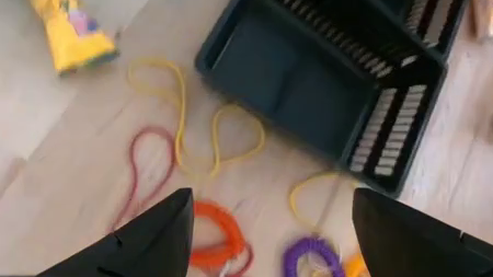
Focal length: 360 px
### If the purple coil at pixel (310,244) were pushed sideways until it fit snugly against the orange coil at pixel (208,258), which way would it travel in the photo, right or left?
Left

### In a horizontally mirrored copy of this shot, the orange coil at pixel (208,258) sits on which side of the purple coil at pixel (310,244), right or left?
Right

